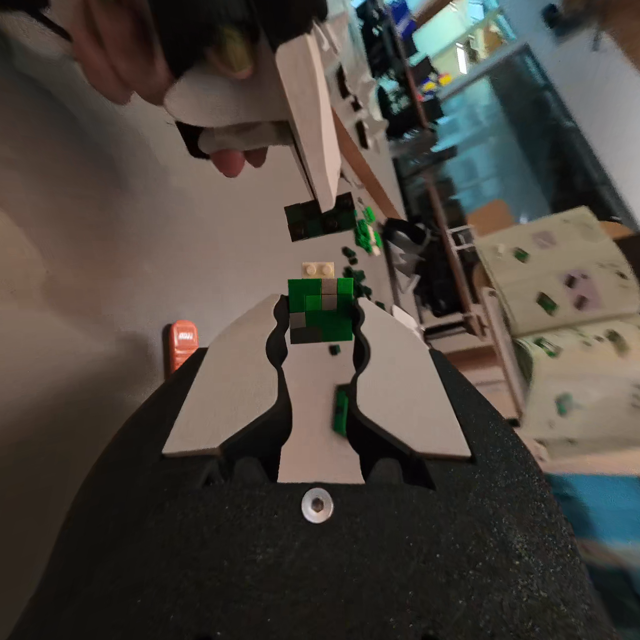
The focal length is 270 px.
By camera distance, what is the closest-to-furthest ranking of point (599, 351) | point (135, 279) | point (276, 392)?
point (276, 392) < point (135, 279) < point (599, 351)

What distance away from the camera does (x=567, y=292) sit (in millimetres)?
419

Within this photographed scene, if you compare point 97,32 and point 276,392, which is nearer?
point 276,392

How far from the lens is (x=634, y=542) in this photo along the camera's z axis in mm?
2543

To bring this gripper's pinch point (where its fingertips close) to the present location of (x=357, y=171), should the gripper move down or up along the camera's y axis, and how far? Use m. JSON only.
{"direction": "up", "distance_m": 0.306}

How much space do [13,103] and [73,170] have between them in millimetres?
31

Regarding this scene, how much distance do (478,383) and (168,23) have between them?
3.999m

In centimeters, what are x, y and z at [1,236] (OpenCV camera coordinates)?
(-12.7, -3.3, 10.7)

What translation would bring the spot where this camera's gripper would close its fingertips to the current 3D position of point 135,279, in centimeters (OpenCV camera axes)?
(-10.0, -1.2, 0.2)

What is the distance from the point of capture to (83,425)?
0.112 m

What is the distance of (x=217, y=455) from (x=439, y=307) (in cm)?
260.4

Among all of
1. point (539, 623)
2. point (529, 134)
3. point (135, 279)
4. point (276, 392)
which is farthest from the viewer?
point (529, 134)

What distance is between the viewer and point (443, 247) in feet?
6.351

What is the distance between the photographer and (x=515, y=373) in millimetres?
433

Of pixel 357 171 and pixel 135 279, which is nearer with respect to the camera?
pixel 135 279

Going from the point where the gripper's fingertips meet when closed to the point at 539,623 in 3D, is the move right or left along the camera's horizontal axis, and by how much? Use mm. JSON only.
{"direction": "right", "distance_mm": 31}

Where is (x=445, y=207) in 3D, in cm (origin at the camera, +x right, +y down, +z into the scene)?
(208.0, -185.9, 443.8)

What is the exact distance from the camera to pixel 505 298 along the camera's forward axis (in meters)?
0.441

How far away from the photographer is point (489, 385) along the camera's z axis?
3333mm

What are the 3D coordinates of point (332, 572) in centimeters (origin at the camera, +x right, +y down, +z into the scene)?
(0.2, 3.9, 4.2)

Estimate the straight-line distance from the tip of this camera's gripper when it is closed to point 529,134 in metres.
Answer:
5.599

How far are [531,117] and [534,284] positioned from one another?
5376mm

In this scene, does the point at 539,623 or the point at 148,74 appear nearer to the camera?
the point at 539,623

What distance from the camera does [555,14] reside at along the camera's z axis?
3.839 m

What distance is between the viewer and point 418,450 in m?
0.062

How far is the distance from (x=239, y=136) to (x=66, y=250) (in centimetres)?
9.6

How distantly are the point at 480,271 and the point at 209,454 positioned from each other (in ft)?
1.761
